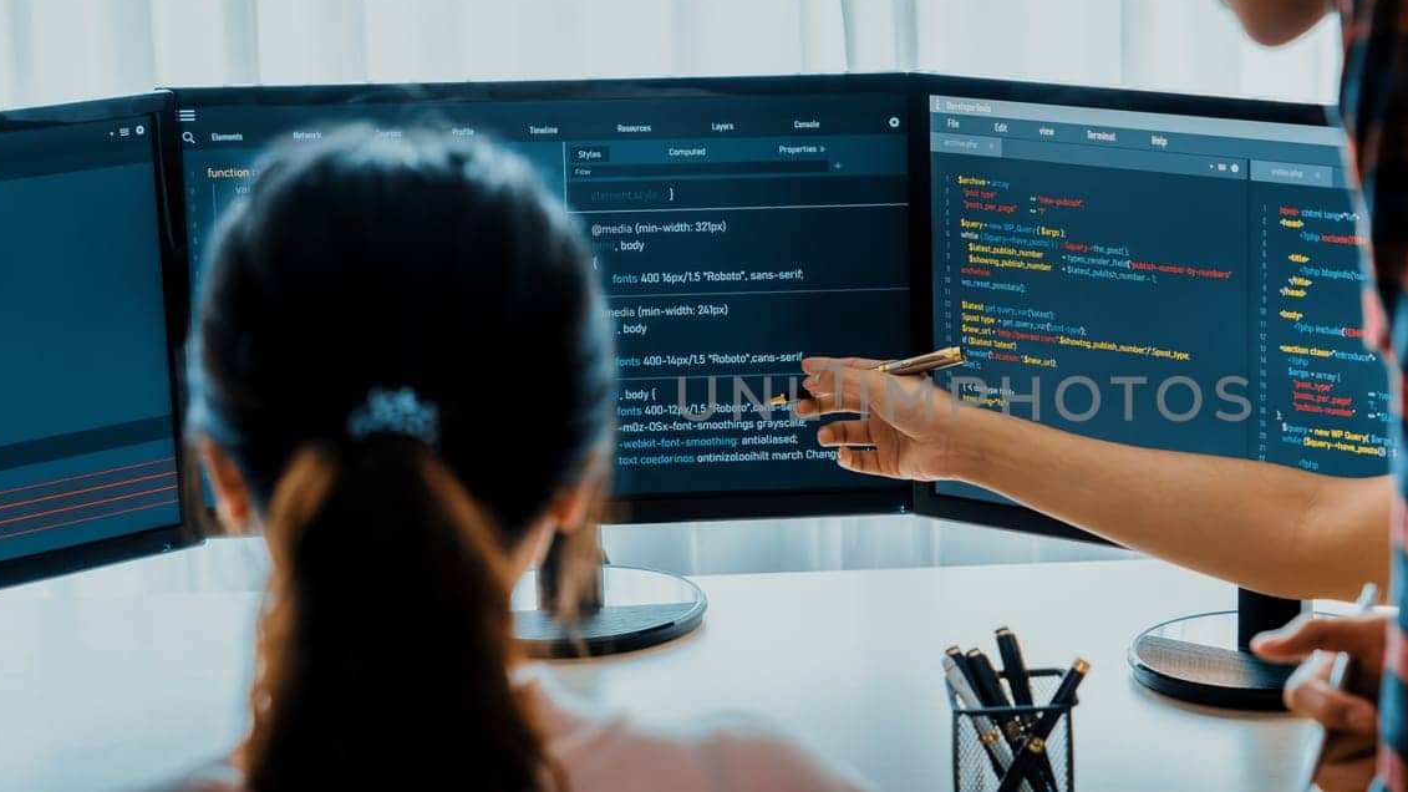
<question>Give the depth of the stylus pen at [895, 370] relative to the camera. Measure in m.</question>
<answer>2.2 meters</answer>
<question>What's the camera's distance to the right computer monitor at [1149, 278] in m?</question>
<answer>2.1 meters</answer>
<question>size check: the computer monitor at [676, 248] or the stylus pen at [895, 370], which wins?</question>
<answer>the computer monitor</answer>
